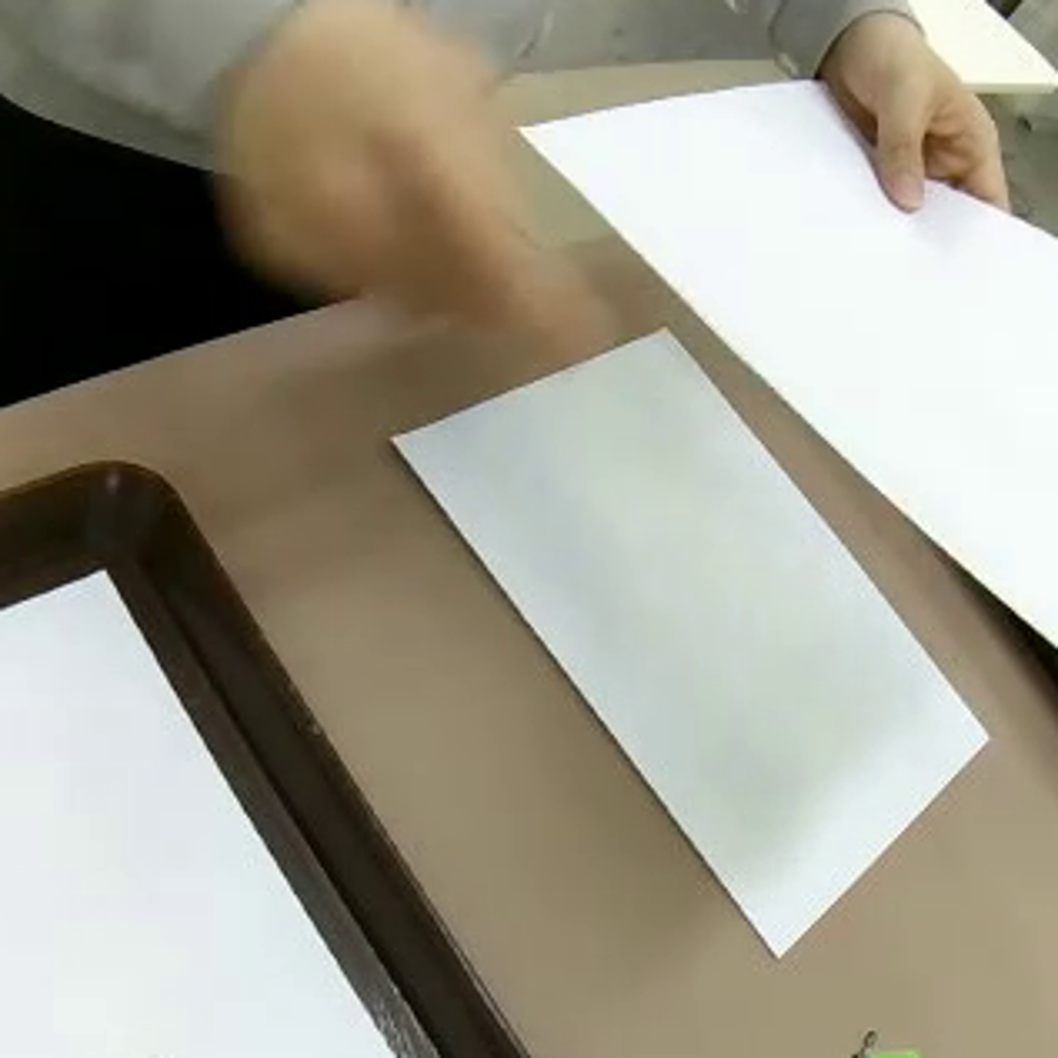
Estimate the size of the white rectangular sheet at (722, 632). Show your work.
Physical size ≈ 29.1 cm
Endpoints: (536, 384), (882, 846)
Apparent size = √((882 - 536)² + (846 - 384)²) = 577 px
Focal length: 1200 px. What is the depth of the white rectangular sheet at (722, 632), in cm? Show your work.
Depth = focal length · physical size / apparent size = 1200 · 29.1 / 577 = 60.5 cm
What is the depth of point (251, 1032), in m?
0.41
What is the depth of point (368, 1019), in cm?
42.9
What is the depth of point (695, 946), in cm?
50.2
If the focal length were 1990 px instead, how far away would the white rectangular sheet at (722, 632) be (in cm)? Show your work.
Depth = focal length · physical size / apparent size = 1990 · 29.1 / 577 = 100.4 cm
